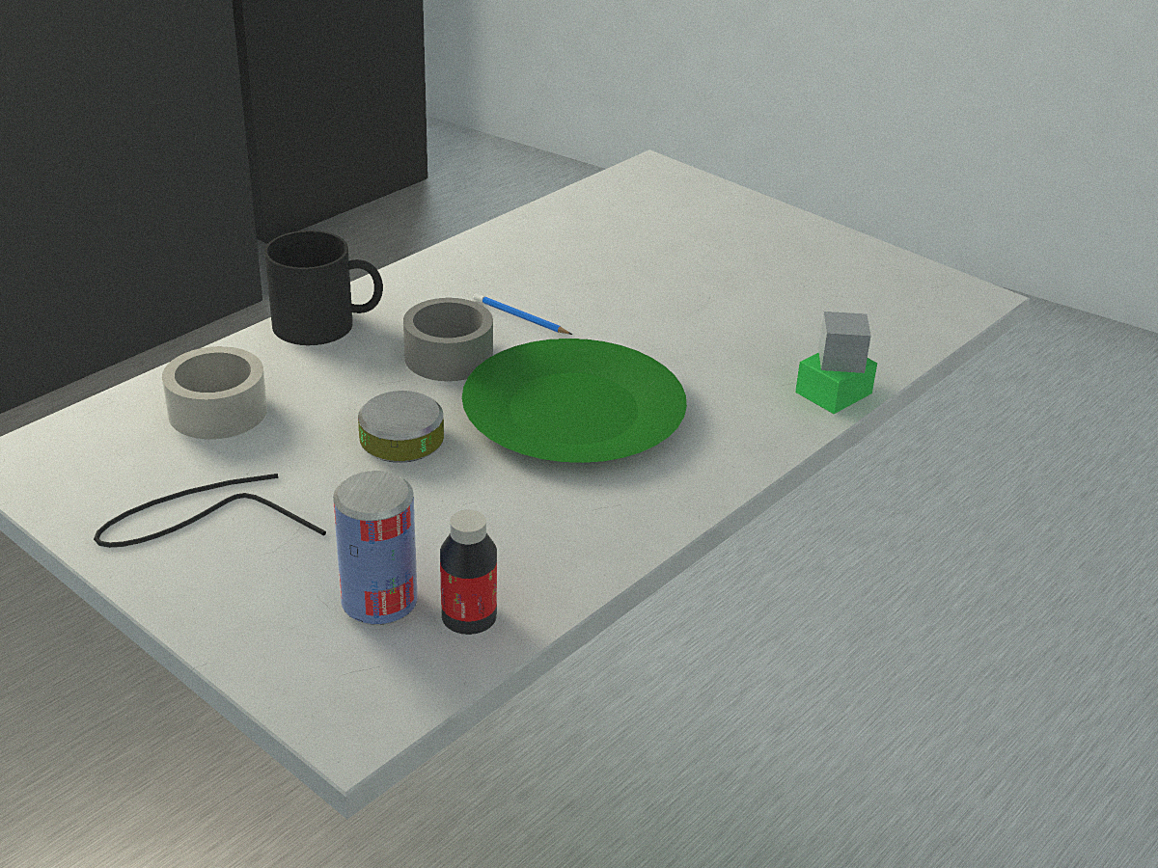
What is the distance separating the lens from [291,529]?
4.433 feet

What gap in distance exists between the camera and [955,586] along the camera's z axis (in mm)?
2759

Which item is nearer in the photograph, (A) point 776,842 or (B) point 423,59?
(A) point 776,842

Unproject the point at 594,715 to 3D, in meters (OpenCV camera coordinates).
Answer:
(0.027, 0.474, 2.453)

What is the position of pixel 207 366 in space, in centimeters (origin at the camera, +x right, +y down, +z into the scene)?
(-38.6, -7.0, 151.7)

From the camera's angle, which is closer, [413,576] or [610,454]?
[413,576]

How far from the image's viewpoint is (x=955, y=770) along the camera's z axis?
238.0cm

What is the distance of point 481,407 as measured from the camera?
4.936ft

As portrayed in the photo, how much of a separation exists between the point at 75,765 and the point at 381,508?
4.560 feet

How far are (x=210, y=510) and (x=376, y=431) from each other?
0.578 feet

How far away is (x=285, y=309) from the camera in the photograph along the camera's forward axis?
62.89 inches

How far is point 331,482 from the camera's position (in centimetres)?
141.3

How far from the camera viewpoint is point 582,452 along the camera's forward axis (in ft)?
4.748

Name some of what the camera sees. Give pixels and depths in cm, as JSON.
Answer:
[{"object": "can", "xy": [375, 547], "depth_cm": 119.5}, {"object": "plate", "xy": [574, 400], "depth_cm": 153.8}]

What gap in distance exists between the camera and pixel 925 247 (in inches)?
149.85

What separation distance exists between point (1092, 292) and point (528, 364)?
8.024 ft

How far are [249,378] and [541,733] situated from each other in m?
1.127

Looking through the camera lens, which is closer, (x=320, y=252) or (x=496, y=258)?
(x=320, y=252)
